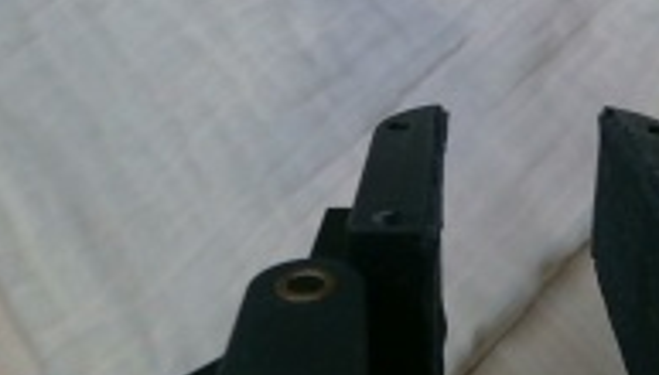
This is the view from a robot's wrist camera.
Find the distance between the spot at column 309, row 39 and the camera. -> 19.3 centimetres
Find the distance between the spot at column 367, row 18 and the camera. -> 19.2 centimetres
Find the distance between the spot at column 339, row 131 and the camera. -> 17.7 centimetres
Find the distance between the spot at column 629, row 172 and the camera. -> 8.1 centimetres
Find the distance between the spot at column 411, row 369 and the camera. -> 7.6 centimetres
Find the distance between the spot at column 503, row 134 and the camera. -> 16.8 centimetres
